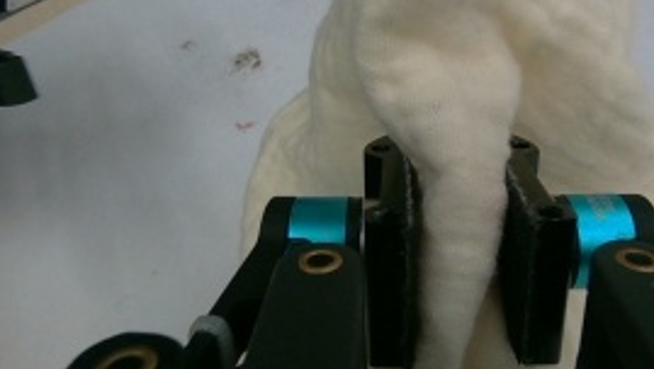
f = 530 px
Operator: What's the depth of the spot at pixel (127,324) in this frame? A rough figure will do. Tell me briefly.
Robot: Somewhere near 23 cm.
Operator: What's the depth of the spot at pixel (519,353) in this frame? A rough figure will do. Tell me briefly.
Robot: Somewhere near 8 cm.
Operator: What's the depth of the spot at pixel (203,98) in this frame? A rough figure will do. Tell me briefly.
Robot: Somewhere near 31 cm.
